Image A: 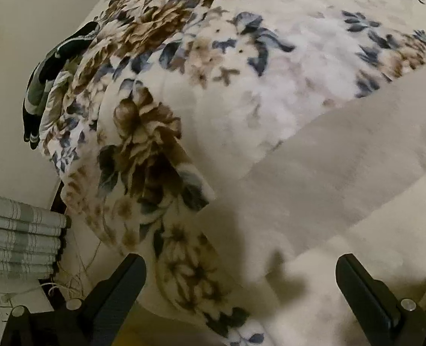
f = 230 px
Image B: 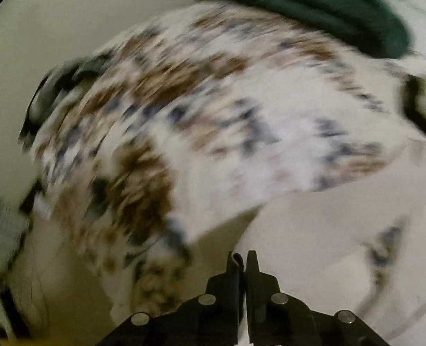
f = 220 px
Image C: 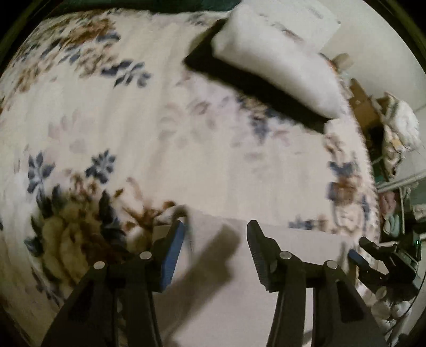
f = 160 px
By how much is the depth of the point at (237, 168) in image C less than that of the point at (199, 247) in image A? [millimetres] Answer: 34 millimeters.
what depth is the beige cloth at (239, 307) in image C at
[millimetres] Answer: 129 millimeters.
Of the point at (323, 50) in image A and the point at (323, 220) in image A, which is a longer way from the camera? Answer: The point at (323, 50) in image A.
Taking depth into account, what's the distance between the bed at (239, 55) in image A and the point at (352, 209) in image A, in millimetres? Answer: 197 millimeters.
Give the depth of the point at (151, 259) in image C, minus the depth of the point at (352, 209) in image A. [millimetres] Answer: -86 millimeters.
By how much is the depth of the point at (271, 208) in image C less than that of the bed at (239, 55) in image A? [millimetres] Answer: 45 millimeters.
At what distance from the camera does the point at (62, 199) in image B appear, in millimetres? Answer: 317 millimeters.
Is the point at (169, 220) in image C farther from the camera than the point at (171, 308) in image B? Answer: Nope.
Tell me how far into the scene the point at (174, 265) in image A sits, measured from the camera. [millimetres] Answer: 230 millimeters.
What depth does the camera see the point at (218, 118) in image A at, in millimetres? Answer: 227 millimeters.
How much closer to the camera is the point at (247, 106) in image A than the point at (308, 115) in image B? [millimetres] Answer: 124 millimeters.
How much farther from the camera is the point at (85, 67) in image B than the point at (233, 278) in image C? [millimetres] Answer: 224 millimeters.
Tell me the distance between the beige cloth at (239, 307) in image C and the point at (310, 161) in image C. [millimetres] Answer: 244 millimeters.
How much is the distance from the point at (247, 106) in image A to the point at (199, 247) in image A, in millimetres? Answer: 146 millimeters.
